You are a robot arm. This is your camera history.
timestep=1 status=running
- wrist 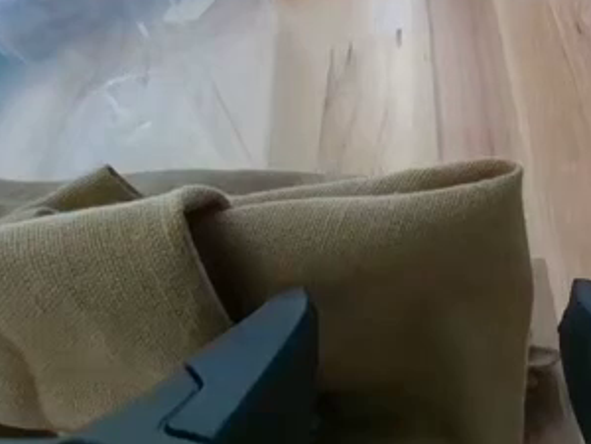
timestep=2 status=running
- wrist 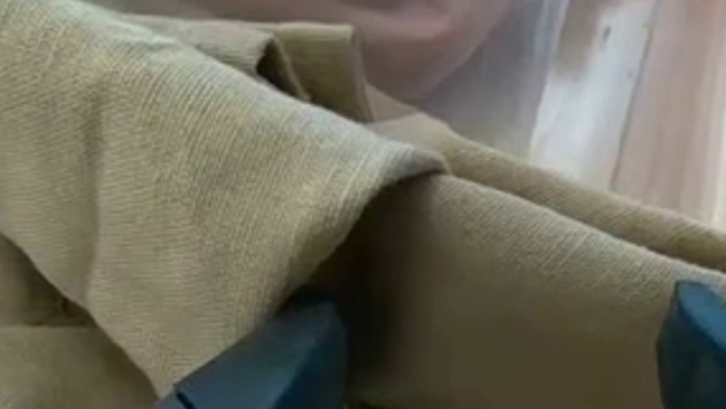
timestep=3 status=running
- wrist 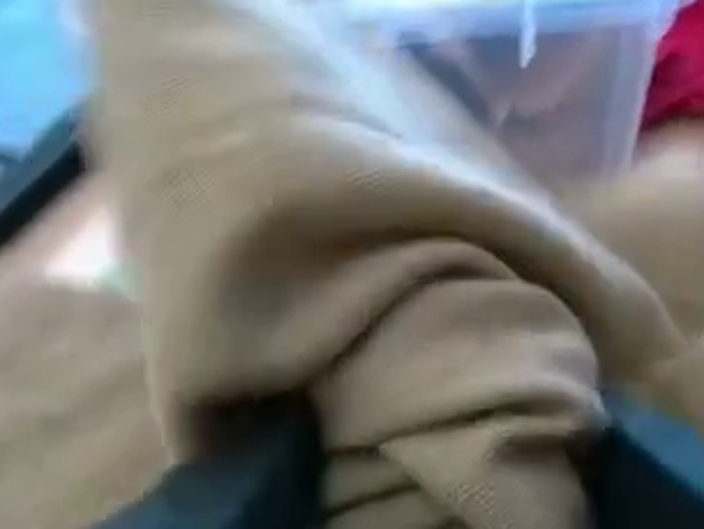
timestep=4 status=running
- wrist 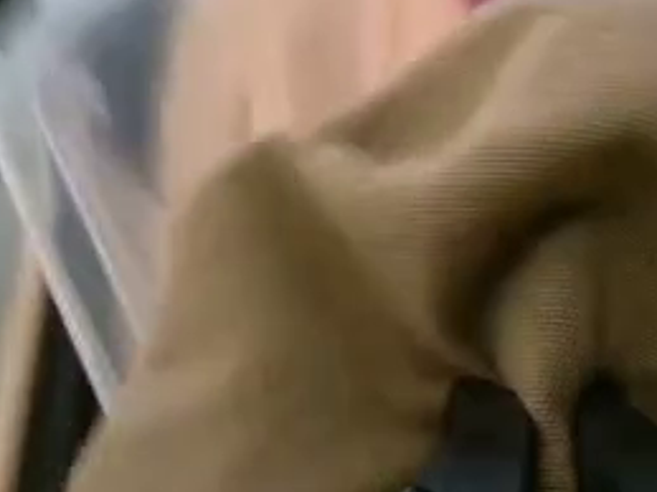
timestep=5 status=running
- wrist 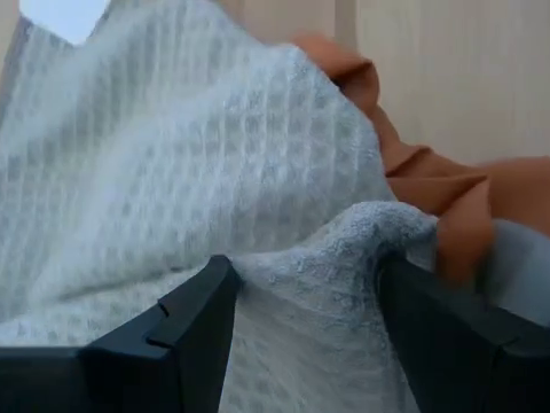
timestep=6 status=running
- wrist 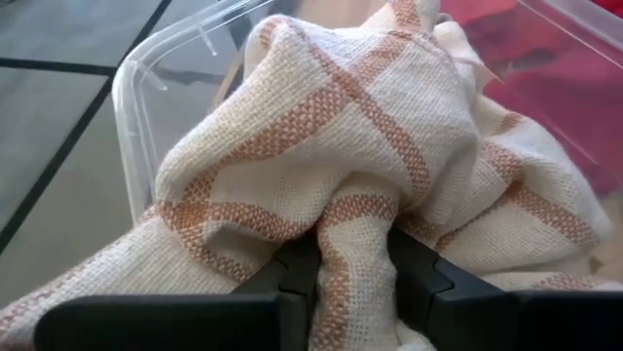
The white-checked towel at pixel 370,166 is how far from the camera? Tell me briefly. I'd say 7.6 centimetres.
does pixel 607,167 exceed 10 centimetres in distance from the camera Yes.
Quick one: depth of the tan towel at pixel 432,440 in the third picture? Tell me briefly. About 9.0 centimetres from the camera.
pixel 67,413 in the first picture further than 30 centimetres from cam No.
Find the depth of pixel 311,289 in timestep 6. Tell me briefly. Roughly 6.3 centimetres from the viewpoint.
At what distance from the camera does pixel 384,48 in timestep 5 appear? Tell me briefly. Its depth is about 18.7 centimetres.
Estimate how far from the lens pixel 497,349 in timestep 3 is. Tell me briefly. Close to 9.4 centimetres.
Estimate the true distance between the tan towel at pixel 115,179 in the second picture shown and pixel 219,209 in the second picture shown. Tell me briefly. ~2.0 centimetres
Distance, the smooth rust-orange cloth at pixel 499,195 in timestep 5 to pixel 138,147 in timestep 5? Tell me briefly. Roughly 16.3 centimetres.
